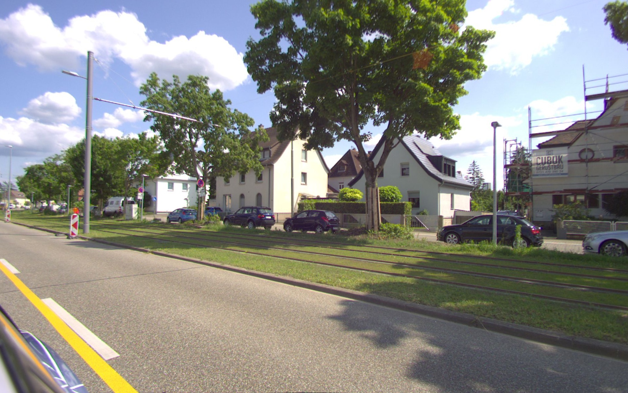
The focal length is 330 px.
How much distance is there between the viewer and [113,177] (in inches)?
1702

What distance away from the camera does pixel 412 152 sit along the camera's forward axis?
29.3 metres

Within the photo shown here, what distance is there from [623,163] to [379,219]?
16890 mm

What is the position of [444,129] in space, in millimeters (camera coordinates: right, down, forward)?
(6056, -2862, 14548)

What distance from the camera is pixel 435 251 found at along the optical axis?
11804 mm

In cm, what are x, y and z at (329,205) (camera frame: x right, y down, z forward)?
(177, 88, 2836)

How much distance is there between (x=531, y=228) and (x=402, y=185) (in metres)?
17.9

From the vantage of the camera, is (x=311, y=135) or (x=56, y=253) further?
(x=311, y=135)

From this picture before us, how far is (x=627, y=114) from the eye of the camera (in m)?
20.4

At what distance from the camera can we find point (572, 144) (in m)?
22.2

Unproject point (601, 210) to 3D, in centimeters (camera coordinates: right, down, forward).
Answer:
(1887, 94, 2109)

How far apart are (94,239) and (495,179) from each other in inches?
685

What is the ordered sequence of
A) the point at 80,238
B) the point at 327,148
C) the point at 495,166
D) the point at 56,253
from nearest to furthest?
1. the point at 56,253
2. the point at 495,166
3. the point at 80,238
4. the point at 327,148

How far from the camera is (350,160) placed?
52.5 meters

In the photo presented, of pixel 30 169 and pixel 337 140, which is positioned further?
pixel 30 169

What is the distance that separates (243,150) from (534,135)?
20.8 m

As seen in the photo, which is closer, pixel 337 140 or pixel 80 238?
pixel 80 238

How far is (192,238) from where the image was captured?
16461mm

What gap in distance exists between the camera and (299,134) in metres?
21.4

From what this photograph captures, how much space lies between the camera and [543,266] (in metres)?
8.92

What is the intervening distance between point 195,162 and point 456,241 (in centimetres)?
2088

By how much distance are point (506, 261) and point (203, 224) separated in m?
22.0

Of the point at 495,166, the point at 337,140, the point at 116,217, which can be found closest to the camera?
the point at 495,166
